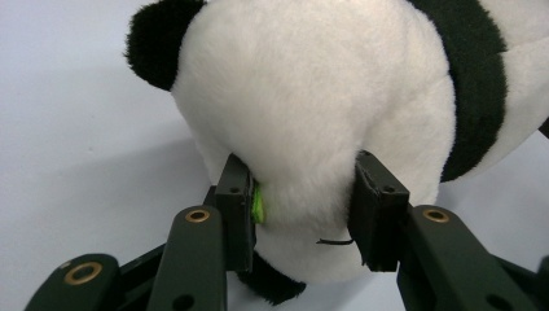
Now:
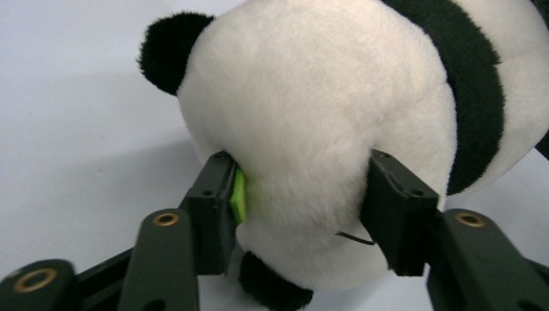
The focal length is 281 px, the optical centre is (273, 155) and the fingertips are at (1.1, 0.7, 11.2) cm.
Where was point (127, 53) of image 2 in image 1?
[111, 45]
